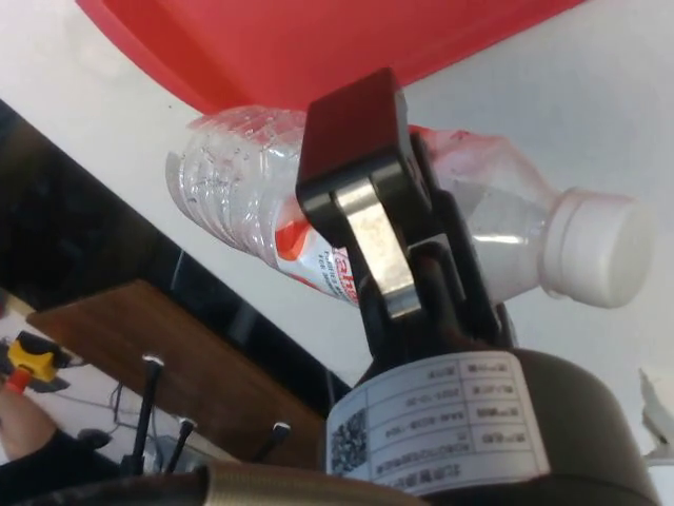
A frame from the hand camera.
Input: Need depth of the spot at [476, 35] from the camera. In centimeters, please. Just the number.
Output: 39.4
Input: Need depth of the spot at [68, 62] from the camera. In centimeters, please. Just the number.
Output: 53.2
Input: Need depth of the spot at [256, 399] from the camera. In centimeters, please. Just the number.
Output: 110.1
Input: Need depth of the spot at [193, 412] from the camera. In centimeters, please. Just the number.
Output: 126.4
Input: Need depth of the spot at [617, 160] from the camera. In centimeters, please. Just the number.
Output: 44.3
